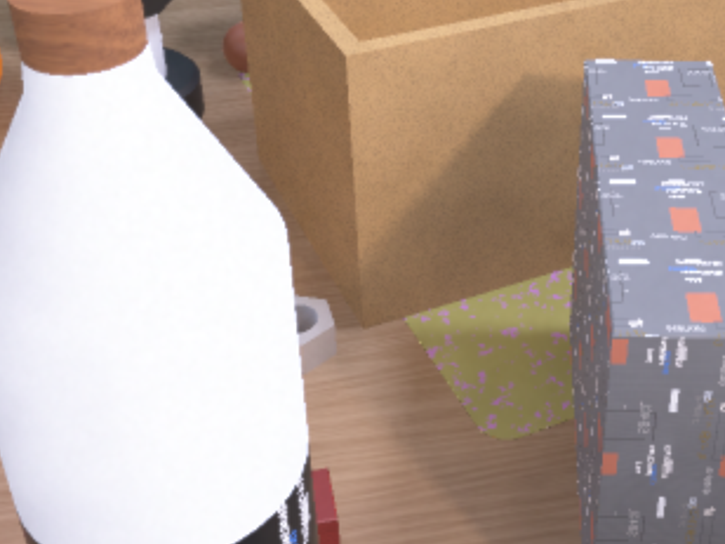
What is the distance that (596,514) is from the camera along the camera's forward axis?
1.472 ft

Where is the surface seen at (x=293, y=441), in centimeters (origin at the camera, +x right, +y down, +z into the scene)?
(-2.0, 5.0, 35.9)

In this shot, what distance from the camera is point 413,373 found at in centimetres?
63.4

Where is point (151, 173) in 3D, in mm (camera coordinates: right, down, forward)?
(-52, -25, 297)

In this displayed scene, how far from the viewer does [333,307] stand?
683mm

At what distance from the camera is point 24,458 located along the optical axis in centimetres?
33.2

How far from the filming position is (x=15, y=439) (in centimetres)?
32.9

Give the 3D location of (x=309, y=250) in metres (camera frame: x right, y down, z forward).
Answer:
(-0.032, -0.013, 0.728)

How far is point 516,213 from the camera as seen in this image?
65.8 centimetres

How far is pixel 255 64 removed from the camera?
75.2cm

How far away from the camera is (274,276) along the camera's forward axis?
32.2 centimetres

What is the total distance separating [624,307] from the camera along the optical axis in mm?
400
